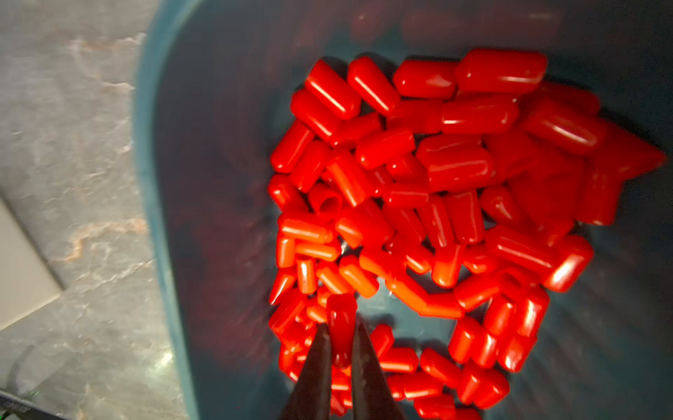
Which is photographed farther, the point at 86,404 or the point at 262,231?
the point at 86,404

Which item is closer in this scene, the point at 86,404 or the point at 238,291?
the point at 238,291

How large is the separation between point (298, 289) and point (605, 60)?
0.490 feet

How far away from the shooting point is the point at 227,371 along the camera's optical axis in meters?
0.11

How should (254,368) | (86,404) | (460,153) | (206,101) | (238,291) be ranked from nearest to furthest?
(206,101), (460,153), (238,291), (254,368), (86,404)

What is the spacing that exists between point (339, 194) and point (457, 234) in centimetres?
5.6

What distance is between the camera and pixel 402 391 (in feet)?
0.48

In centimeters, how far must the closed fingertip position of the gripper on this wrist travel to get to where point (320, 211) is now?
5.0

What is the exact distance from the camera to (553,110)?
77 mm

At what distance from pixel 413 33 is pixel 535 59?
38 mm

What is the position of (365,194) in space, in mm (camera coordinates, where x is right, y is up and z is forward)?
(12, 4, 101)

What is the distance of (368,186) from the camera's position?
10.1 cm

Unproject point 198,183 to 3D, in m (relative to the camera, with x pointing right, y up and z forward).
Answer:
(-0.045, 0.006, 0.076)

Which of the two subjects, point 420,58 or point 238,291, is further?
point 238,291

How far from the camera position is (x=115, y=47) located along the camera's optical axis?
4.83 inches

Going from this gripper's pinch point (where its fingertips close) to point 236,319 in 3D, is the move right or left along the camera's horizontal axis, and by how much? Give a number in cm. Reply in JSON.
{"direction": "left", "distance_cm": 4.9}

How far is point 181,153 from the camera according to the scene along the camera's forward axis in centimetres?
6.8

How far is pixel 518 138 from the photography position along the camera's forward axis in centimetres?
8.2

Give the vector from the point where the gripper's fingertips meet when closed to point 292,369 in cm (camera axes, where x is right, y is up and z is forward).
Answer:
(-3.1, -5.3, 6.3)

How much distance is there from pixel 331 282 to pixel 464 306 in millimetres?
67

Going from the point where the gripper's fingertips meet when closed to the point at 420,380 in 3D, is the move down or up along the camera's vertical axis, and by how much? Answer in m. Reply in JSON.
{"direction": "down", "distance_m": 0.049}

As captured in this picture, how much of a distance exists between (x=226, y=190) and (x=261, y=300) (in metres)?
0.07

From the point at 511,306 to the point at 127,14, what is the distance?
227 mm

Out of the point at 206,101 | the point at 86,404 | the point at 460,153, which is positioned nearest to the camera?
the point at 206,101

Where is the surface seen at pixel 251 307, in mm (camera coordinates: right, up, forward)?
(-45, -50, 123)

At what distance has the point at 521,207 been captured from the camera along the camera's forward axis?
95 mm

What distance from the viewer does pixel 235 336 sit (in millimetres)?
115
